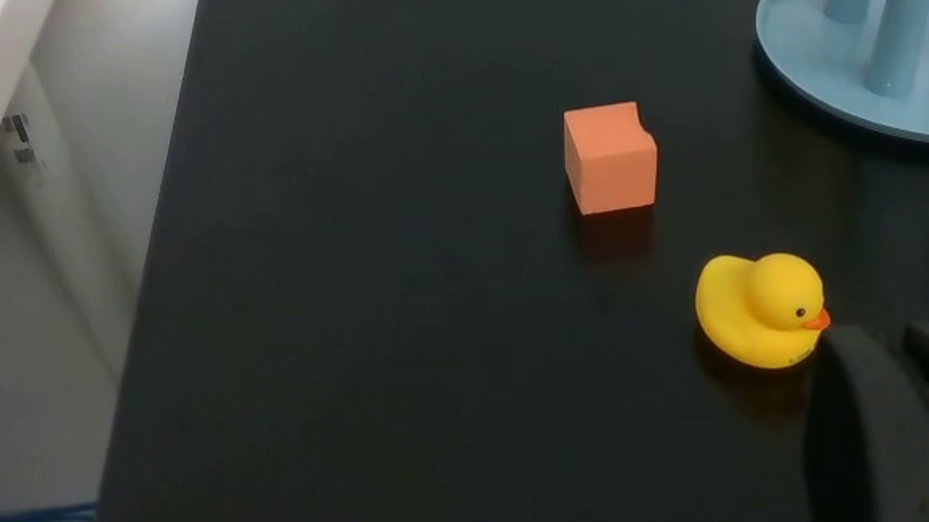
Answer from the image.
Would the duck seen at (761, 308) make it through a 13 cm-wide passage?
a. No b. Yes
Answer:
b
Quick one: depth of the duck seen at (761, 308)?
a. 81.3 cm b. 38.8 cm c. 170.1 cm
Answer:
b
